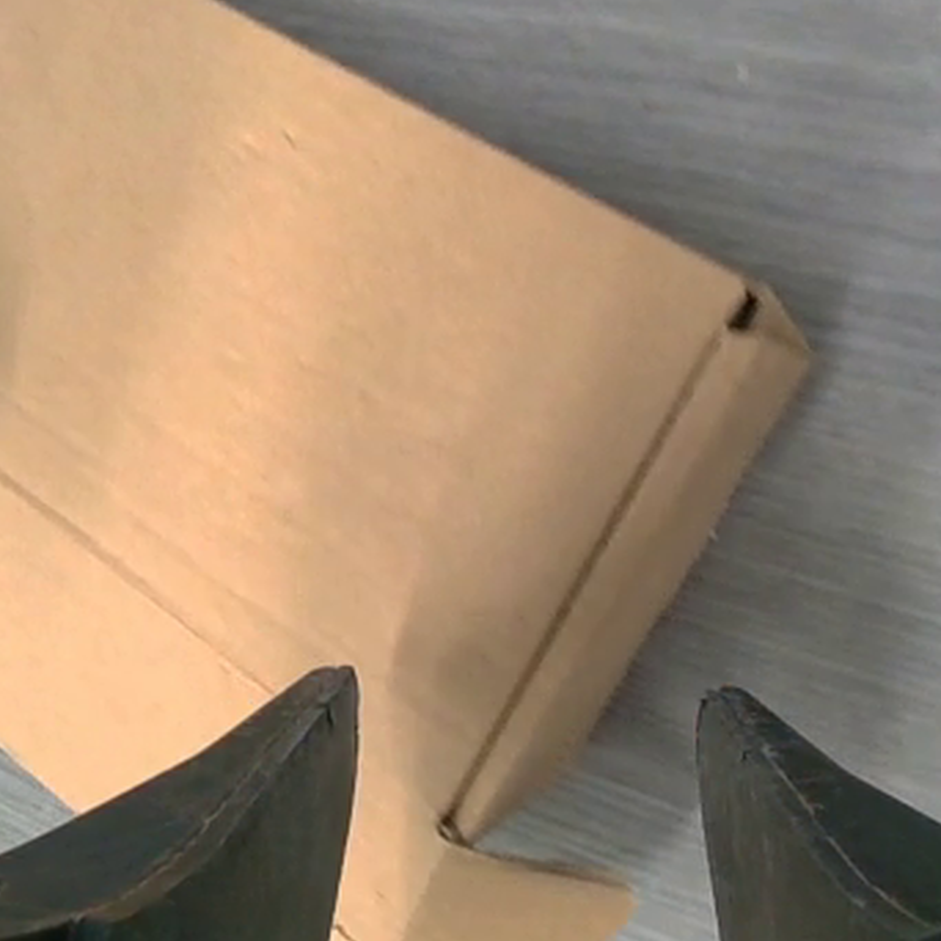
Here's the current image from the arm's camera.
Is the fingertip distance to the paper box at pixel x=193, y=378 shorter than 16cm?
Yes.

